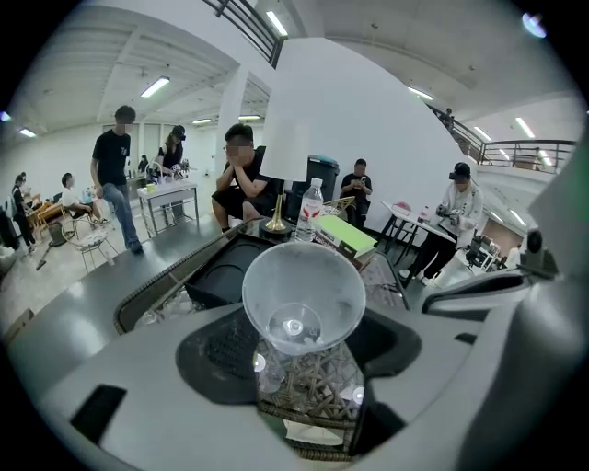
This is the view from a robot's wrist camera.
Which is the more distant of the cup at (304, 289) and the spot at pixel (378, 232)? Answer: the spot at pixel (378, 232)
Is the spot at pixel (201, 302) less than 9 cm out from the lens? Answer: no
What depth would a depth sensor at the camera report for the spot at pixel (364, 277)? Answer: 39.9 cm
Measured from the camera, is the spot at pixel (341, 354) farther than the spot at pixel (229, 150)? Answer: no
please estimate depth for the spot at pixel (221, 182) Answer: 98.7 cm
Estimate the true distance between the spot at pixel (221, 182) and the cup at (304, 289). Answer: 116.5 cm
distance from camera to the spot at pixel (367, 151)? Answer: 199.7 cm
